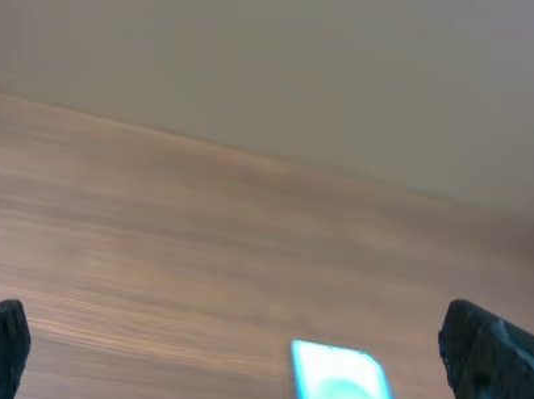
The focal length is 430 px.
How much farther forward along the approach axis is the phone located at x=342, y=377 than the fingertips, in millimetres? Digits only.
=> 149
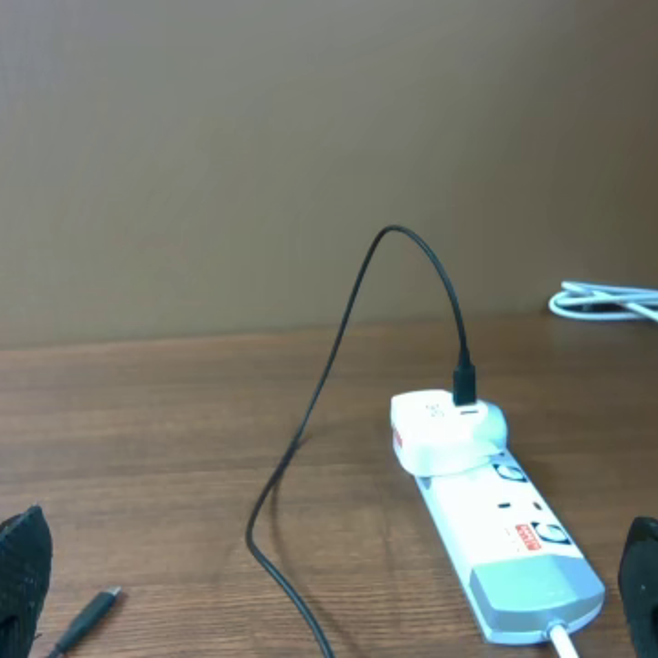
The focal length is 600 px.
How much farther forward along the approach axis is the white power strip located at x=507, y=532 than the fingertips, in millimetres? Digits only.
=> 175
